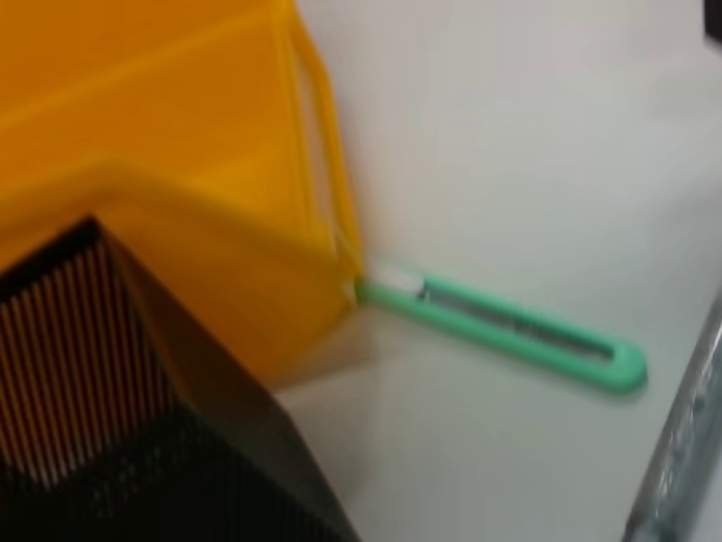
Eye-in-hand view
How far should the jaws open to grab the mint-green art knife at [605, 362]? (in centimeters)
1.6 centimeters.
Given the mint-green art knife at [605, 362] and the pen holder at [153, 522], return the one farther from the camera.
The mint-green art knife.
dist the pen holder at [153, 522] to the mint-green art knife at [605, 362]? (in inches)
5.6 inches.
